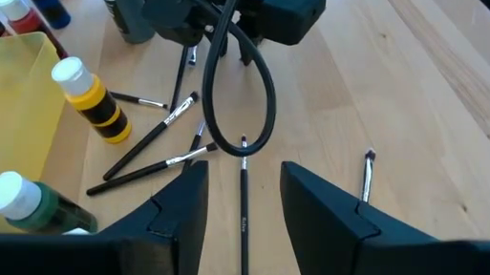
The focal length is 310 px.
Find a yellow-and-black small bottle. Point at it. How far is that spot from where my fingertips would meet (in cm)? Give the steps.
Where the fingertips would meet: pixel (243, 174), depth ≈ 11.0 cm
Yellow-and-black small bottle: pixel (90, 98), depth ≈ 27.2 cm
Forward = object depth - fingertip depth = 27.2 - 11.0 = 16.2 cm
Right of the fingertips ≈ -12.0 cm
Down from the fingertips ≈ -3.8 cm
Distance = √(forward² + right² + down²) = √(16.2² + (-12.0)² + (-3.8)²) = 20.5 cm
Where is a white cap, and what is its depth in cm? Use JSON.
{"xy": [11, 199], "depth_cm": 19.5}
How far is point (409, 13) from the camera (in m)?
0.366
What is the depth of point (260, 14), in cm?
26.1
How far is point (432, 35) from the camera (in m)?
0.341
